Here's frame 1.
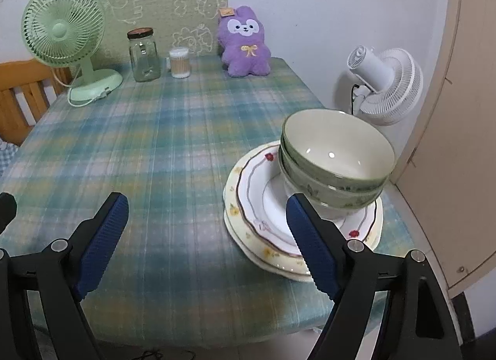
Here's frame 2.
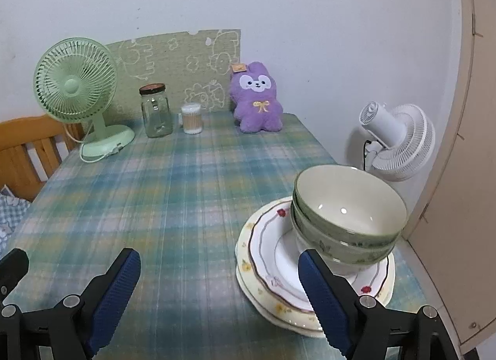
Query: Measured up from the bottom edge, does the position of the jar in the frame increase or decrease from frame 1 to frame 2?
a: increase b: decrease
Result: b
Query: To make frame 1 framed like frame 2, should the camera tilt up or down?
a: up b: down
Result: a
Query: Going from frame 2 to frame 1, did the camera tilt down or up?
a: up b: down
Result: b
